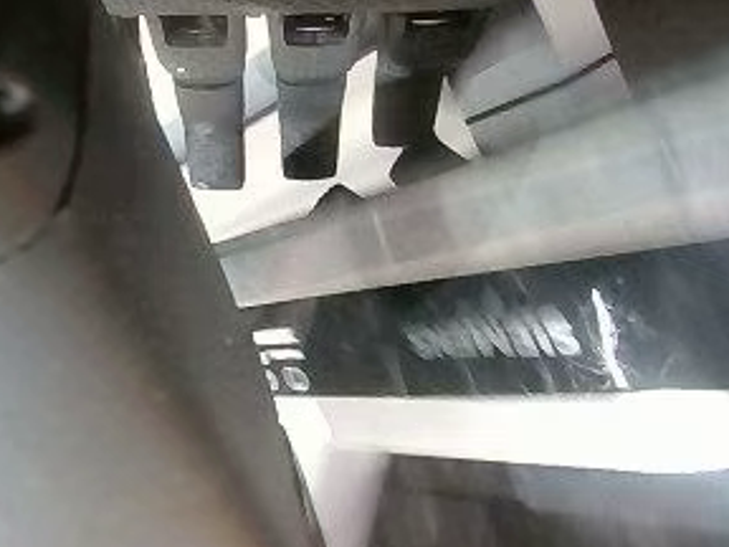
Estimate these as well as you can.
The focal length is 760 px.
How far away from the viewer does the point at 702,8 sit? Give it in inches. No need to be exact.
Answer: 4 in, roughly.
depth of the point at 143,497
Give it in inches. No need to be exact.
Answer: The camera is 3 in from the point at 143,497.
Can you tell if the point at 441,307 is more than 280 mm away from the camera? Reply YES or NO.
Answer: NO
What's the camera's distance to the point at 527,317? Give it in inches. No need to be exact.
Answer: The depth is 6 in.
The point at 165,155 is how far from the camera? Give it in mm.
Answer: Roughly 67 mm from the viewpoint.
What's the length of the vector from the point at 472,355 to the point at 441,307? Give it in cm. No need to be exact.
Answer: Estimated: 1 cm.
